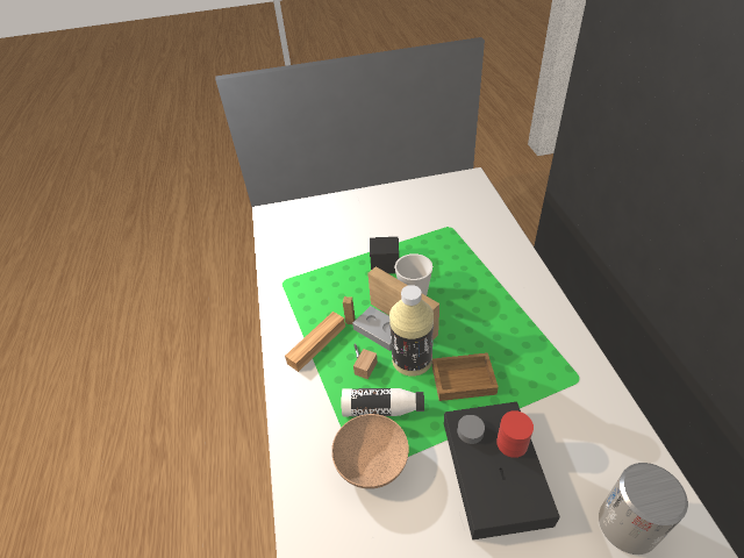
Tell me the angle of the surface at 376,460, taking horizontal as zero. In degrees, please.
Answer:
0 deg
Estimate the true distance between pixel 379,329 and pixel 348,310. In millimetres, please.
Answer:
66 mm
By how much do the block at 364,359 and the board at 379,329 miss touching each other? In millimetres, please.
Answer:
31 mm
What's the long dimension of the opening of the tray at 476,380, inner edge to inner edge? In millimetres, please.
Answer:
83 mm
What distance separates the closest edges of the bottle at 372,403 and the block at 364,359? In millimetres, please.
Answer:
35 mm
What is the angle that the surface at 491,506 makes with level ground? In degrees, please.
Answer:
0 deg
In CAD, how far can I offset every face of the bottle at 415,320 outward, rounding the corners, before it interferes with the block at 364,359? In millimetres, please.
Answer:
25 mm
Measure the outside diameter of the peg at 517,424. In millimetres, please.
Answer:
43 mm
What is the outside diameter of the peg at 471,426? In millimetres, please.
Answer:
38 mm
